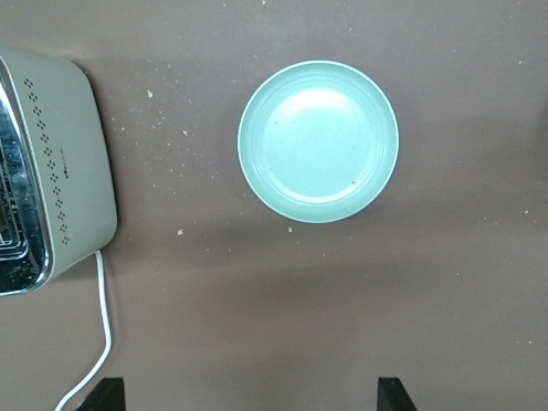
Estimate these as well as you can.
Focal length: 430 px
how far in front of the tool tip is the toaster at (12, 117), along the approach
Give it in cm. 23.2 centimetres
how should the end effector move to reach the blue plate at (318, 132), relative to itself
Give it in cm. 5.9 centimetres right, then 14.5 centimetres up, then 39.2 centimetres forward
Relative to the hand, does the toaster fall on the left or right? left
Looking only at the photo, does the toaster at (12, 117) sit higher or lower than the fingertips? higher
